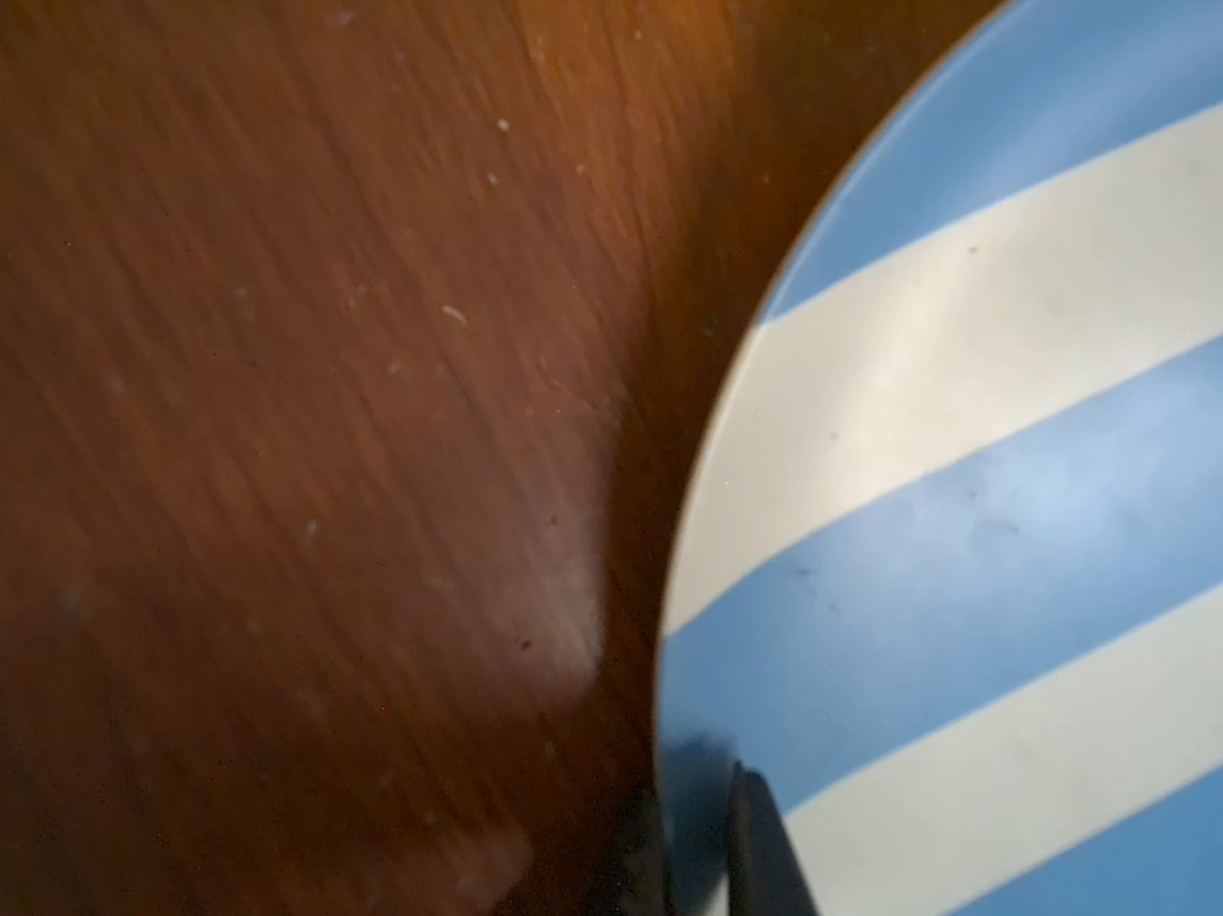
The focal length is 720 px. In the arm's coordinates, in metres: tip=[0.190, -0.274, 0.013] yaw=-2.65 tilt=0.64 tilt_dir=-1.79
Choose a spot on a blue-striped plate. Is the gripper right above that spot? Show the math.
Blue-striped plate: pixel (1204, 629)
Spot straight below the gripper: (693, 818)
Error right in the picture ≈ 0.079 m
Error up in the picture ≈ 0.018 m
Picture right, in the arm's axes = (cos(yaw), sin(yaw)) = (cos(-2.65), sin(-2.65)) = (-0.882, -0.472)
Picture up, in the arm's axes = (-sin(yaw), cos(yaw)) = (0.472, -0.882)
Move = error right * picture right + error up * picture up = 0.079 * (-0.882, -0.472) + 0.018 * (0.472, -0.882) = (-0.061, -0.053) m
Target = tip + move = (0.190, -0.274) + (-0.061, -0.053) = (0.129, -0.327) m
Distance to move = sqrt((-0.061)^2 + (-0.053)^2) = 0.081 m
Lined up (within 0.02 m)? 0.081 >= 0.02, so no
